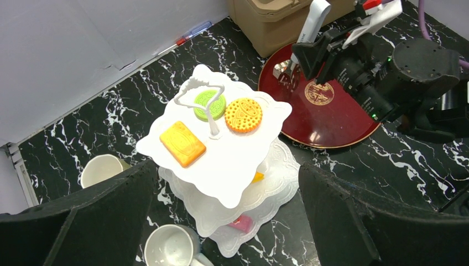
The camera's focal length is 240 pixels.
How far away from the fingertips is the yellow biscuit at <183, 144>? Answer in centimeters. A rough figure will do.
16 cm.

